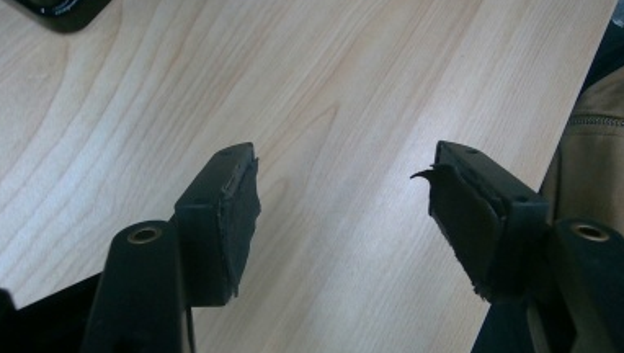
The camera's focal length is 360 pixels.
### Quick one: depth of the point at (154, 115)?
approximately 17.5 centimetres

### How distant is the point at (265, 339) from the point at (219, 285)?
approximately 9.7 centimetres

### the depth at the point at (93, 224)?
approximately 16.2 centimetres

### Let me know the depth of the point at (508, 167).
approximately 20.2 centimetres

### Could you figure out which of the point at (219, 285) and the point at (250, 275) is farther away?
the point at (250, 275)

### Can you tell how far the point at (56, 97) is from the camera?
approximately 16.9 centimetres

